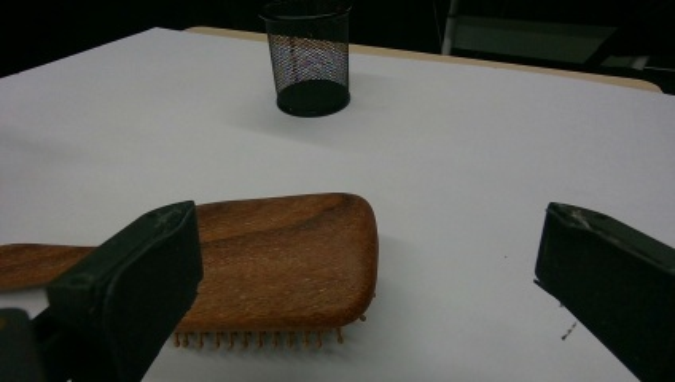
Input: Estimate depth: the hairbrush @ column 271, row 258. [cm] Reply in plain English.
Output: About 15.7 cm.
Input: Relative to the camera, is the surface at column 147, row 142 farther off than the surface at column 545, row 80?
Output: no
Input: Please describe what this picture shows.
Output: A wooden hairbrush lies bristles-down on a white tabletop between two dark gripper jaws, with a black mesh cup standing farther back.
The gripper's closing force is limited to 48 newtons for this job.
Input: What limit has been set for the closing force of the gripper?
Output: The closing force is limited to 48 newtons.
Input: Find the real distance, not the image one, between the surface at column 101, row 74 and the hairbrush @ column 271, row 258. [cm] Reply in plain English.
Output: Approximately 47.6 cm.
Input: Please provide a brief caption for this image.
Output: Wooden hairbrush and black mesh cup
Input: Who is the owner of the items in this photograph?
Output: The owner cannot be determined from the photograph.
